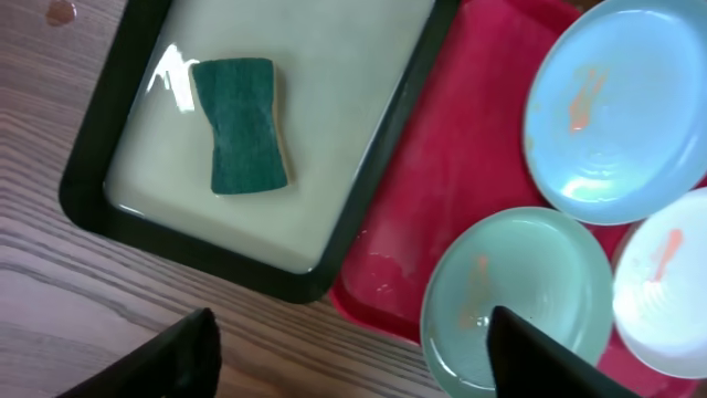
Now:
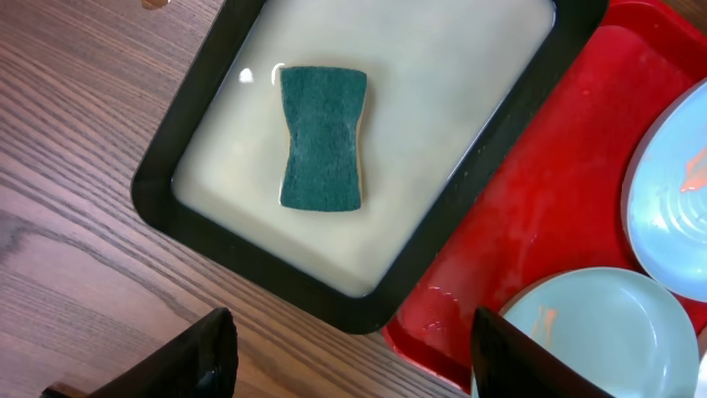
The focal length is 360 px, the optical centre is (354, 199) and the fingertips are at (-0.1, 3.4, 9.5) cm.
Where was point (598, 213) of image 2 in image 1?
[505, 162]
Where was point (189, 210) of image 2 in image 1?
[125, 213]
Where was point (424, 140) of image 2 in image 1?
[339, 117]
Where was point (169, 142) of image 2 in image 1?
[93, 149]
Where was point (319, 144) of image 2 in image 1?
[239, 131]
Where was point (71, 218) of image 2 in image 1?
[4, 242]
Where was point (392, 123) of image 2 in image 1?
[307, 105]
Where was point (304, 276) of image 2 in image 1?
[250, 261]
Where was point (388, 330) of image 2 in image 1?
[337, 299]
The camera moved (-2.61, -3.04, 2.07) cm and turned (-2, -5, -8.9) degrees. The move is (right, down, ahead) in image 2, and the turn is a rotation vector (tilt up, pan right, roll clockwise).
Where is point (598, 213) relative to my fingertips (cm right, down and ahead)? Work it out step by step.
Match in image 1: (505, 162)
Lens distortion: small
Without the rotation = (505, 162) rotated by (2, 5, 8.9) degrees = (549, 175)
Disparity in x = 549 - 598 = -49 px
Pixels from centre = 549 - 354 = 195 px
Depth = (focal length * move right - pixels from centre * move ahead) / disparity = (360 * (-2.61) - 195 * 2.07) / (-49) = (-939.6 - 403.65) / (-49) = -1343.25 / (-49) = 27.4 cm
Right of the camera ≈ 18.8 cm
Down from the camera ≈ 1.1 cm
Offset = (right, down, depth) - fingertips = (18.8, 1.1, 27.4) - (-0.1, 3.4, 9.5) = (18.9, -2.3, 17.9) cm
Is that point where the fingertips would close? no
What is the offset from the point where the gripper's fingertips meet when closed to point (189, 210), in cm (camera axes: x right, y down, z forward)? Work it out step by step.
Match in image 1: (125, 213)
Lens distortion: small
Without the rotation = (125, 213) rotated by (2, 5, 8.9) degrees = (168, 169)
Disparity in y = 169 - 210 = -41 px
Pixels from centre = 169 - 199 = -30 px
Depth = (focal length * move down - pixels from centre * move ahead) / disparity = (360 * (-3.04) - (-30) * 2.07) / (-41) = (-1094.4 - (-62.1)) / (-41) = -1032.3 / (-41) = 25.2 cm
Right of the camera = (x - centre x) * depth / focal length = (189 - 354) * 25.2 / 360 = -11.6 cm
Down from the camera = (y - centre y) * depth / focal length = (210 - 199) * 25.2 / 360 = 0.8 cm
Offset = (right, down, depth) - fingertips = (-11.6, 0.8, 25.2) - (-0.1, 3.4, 9.5) = (-11.5, -2.6, 15.7) cm
Is that point where the fingertips would close? no
